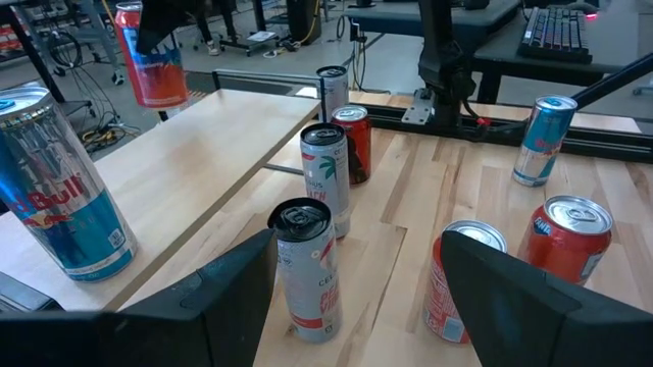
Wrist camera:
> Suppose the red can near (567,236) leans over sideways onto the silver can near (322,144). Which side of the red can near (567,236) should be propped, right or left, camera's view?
left
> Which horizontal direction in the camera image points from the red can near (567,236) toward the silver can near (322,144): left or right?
left
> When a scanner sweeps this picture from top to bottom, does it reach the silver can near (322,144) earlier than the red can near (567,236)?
yes
